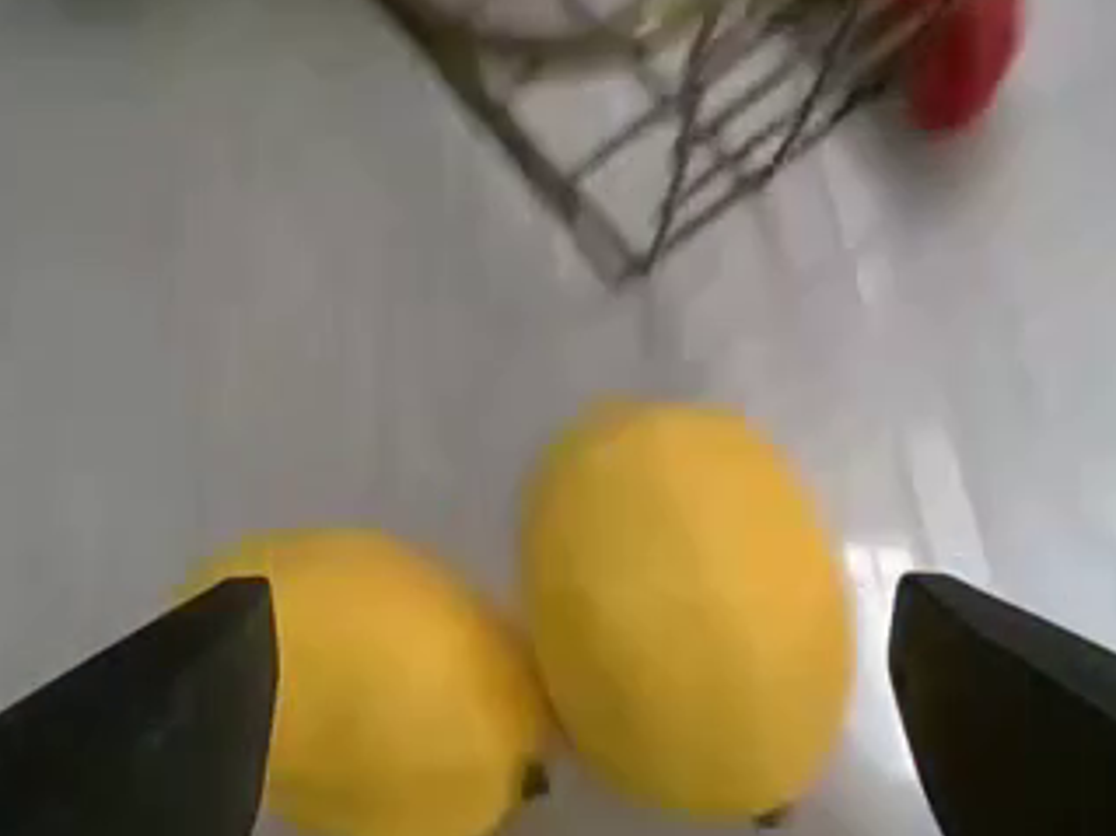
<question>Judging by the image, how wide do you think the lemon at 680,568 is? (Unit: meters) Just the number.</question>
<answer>0.047</answer>
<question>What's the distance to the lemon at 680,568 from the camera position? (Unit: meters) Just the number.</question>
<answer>0.162</answer>
